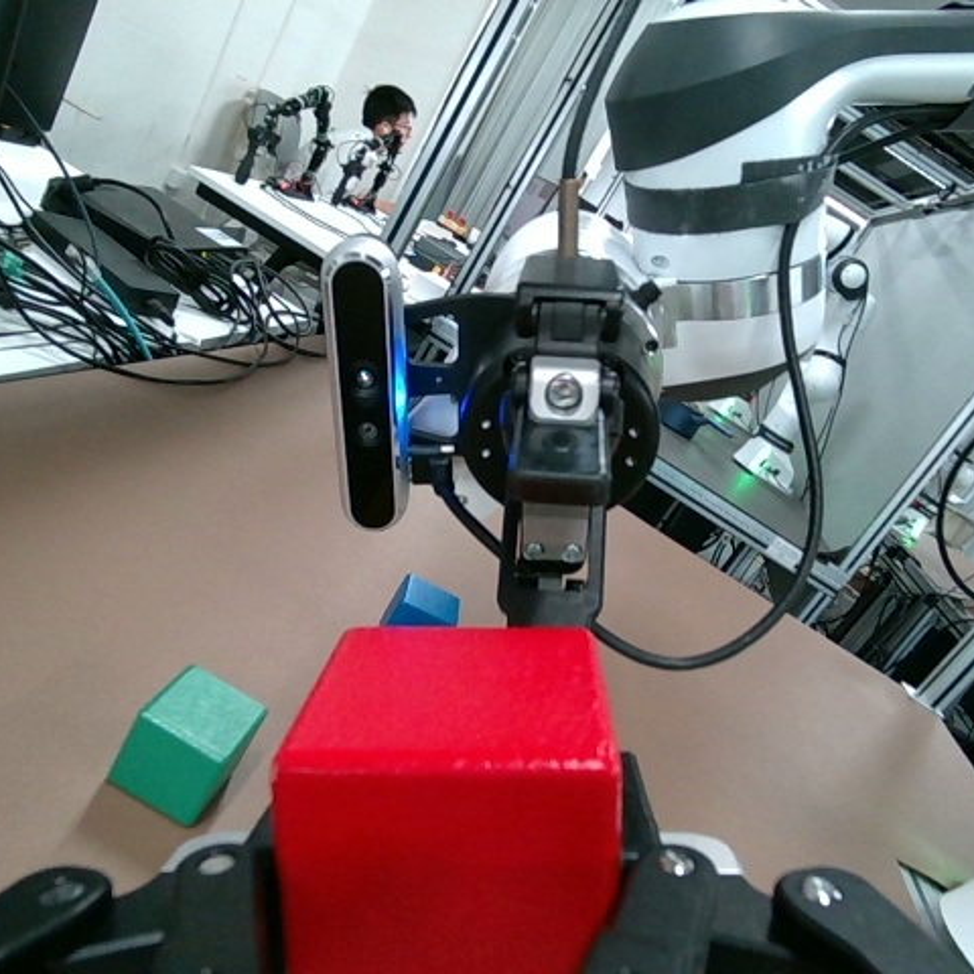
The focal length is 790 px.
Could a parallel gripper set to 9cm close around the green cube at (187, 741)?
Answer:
yes
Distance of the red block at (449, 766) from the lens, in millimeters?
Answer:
104mm
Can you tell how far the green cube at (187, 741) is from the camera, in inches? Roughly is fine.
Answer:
15in
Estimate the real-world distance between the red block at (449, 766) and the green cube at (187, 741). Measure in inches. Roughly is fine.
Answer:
13in
